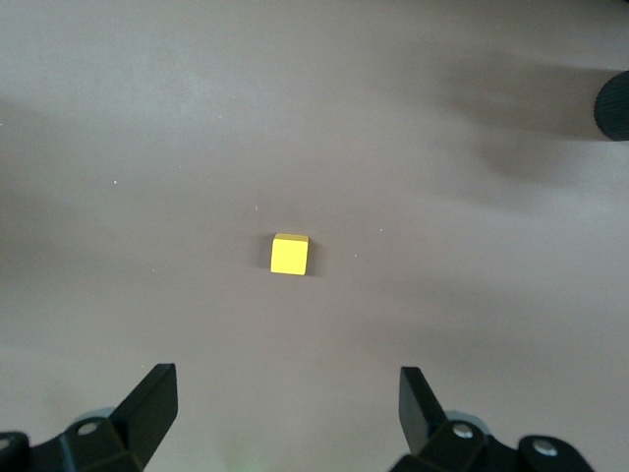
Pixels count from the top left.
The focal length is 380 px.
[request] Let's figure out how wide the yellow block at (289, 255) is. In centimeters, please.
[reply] 5.0 cm.
